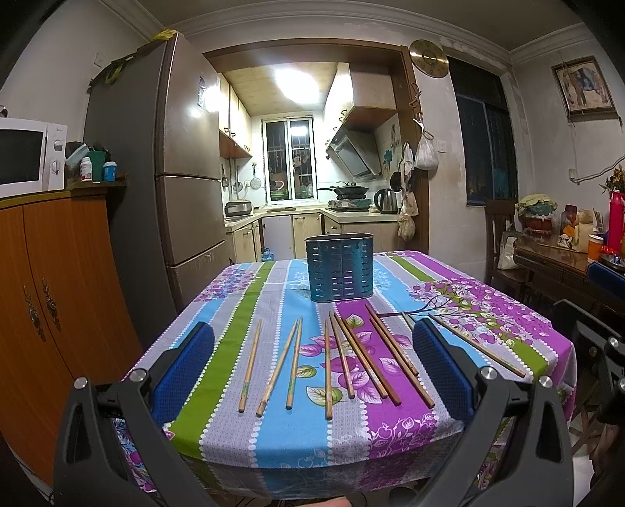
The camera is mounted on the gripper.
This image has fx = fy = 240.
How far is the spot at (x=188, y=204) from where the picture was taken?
904 mm.
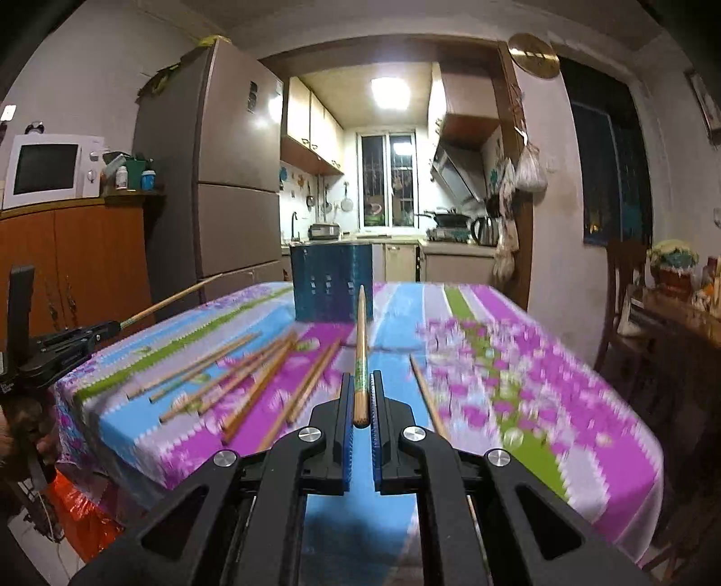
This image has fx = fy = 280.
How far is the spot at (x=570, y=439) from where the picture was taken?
160 mm.
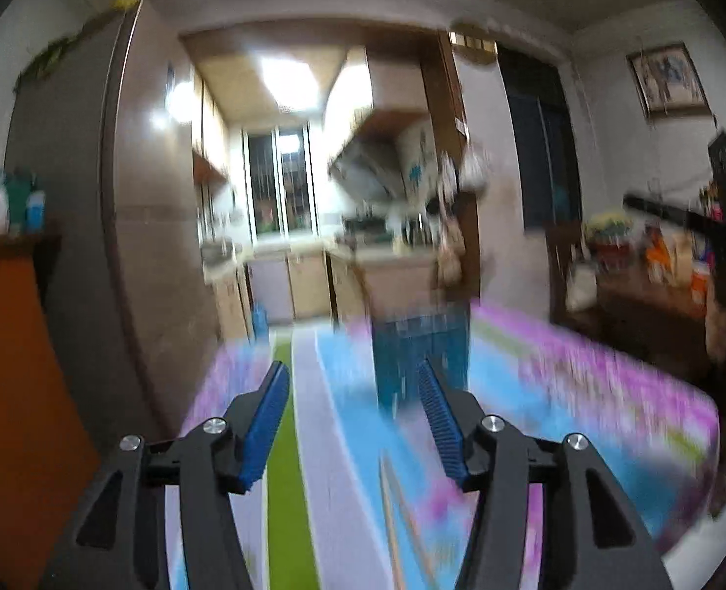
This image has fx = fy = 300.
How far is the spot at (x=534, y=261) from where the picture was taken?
1637 mm.
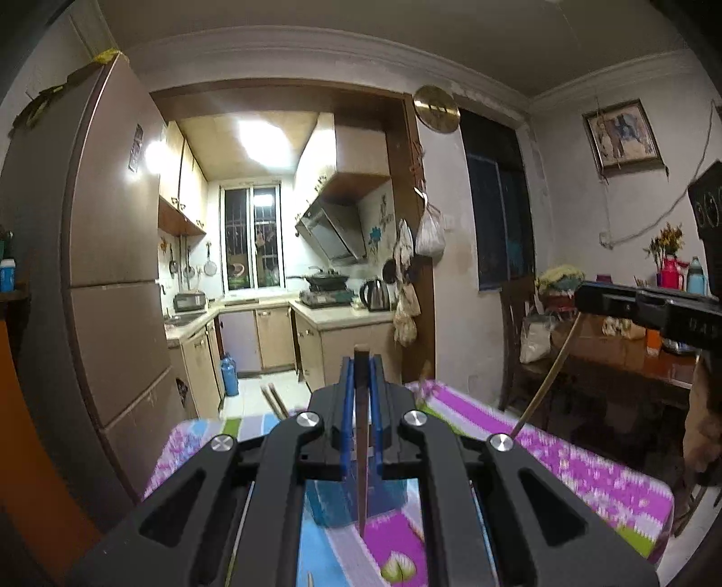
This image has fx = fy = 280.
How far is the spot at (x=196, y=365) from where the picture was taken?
1494 mm.
